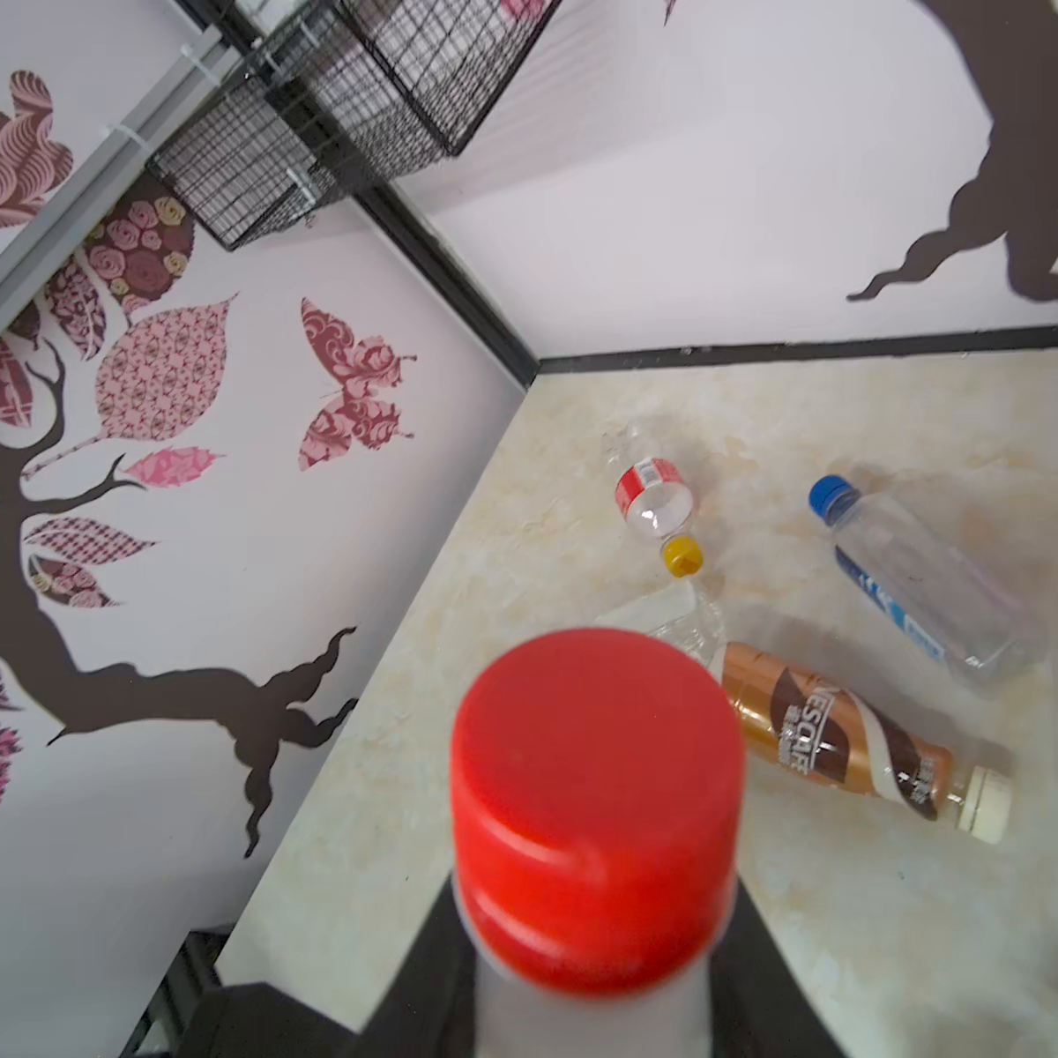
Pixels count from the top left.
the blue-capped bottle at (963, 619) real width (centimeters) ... 5.4
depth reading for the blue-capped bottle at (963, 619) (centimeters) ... 32.6
